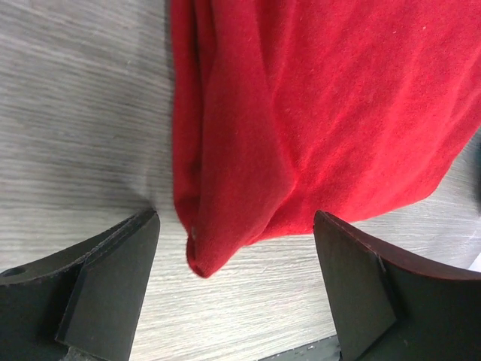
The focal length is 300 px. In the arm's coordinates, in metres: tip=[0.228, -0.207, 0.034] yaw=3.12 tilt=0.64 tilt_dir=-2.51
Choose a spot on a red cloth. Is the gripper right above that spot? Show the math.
Red cloth: pixel (338, 107)
Spot straight below the gripper: (234, 218)
Gap right in the picture ≈ 0.060 m
Gap up in the picture ≈ 0.048 m
Picture right, in the arm's axes = (cos(yaw), sin(yaw)) = (cos(3.12), sin(3.12)) = (-1.000, 0.022)
Picture up, in the arm's axes = (-sin(yaw), cos(yaw)) = (-0.022, -1.000)
Move = gap right × picture right + gap up × picture up = 0.060 × (-1.000, 0.022) + 0.048 × (-0.022, -1.000) = (-0.061, -0.047) m
Target = tip + move = (0.228, -0.207) + (-0.061, -0.047) = (0.167, -0.254) m
Length of the move = √((-0.061)² + (-0.047)²) = 0.077 m
Lined up (within 0.02 m)? 0.077 ≥ 0.02, so no
